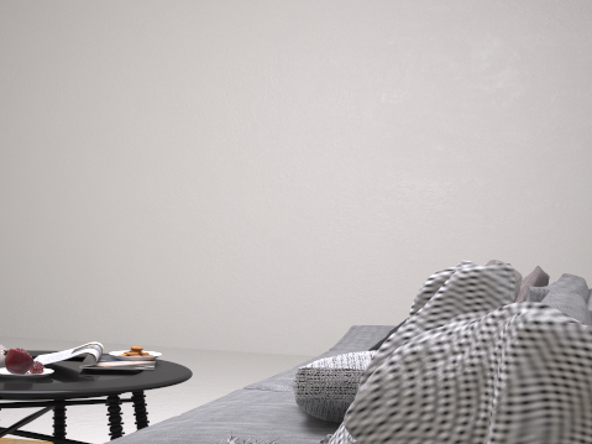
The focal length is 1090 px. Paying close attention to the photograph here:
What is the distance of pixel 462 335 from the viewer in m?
1.61

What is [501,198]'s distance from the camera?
7640 millimetres

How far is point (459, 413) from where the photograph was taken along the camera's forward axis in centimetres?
154

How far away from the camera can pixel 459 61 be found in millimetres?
7740

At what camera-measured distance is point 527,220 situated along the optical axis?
7591 millimetres

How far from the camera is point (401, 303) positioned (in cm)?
781

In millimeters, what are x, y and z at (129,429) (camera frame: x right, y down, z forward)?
(-721, 903, 4820)

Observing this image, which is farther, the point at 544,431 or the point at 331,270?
the point at 331,270

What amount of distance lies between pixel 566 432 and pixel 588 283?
623 centimetres

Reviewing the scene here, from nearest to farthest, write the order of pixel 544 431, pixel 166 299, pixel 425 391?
pixel 544 431, pixel 425 391, pixel 166 299

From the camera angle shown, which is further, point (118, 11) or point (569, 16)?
point (118, 11)

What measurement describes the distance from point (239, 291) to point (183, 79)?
1637 millimetres

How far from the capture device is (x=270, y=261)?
807 centimetres

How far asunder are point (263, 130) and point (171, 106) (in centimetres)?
75

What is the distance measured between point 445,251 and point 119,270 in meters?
2.48

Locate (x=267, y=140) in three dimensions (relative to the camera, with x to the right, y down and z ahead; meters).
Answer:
(-0.21, -0.60, 8.09)

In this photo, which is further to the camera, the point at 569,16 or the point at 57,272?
the point at 57,272

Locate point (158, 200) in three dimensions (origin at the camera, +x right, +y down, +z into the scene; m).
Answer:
(-1.02, -0.16, 8.30)

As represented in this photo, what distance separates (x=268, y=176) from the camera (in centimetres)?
808

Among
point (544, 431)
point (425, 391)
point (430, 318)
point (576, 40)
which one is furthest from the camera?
point (576, 40)

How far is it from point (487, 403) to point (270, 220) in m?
6.59

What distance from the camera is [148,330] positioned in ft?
27.2

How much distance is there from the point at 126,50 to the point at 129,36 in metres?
0.11
